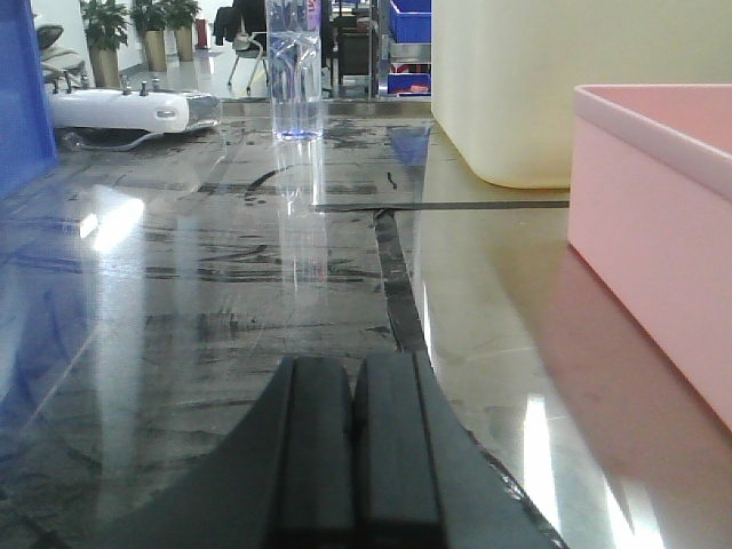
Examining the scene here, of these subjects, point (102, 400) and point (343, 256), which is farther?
point (343, 256)

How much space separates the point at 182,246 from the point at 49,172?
23.1 cm

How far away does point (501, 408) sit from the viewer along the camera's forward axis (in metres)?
0.235

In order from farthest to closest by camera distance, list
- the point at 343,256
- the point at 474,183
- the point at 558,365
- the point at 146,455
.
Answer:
the point at 474,183
the point at 343,256
the point at 558,365
the point at 146,455

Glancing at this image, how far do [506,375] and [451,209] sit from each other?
0.689ft

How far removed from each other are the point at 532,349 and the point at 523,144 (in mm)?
230

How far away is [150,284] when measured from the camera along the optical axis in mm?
332

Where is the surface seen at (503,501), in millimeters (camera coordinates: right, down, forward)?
(18, 31, 70)

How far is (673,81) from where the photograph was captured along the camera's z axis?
42.7cm

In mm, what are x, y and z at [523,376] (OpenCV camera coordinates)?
(76, 57, 254)

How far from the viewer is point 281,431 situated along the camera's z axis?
8.4 centimetres

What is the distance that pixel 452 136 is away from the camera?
0.617 metres

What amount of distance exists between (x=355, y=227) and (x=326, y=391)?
0.323 m

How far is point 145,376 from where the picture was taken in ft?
0.828

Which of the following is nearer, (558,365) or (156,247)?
(558,365)

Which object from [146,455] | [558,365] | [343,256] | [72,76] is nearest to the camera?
[146,455]

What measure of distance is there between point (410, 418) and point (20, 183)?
1.644 feet

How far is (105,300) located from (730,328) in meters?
0.299

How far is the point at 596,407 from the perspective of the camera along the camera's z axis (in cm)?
23.6

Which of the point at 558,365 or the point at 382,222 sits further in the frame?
the point at 382,222

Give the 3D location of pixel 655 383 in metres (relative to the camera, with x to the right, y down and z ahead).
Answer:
(0.133, 0.059, 0.250)

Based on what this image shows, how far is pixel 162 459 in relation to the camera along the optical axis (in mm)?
208

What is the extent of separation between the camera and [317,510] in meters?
0.070
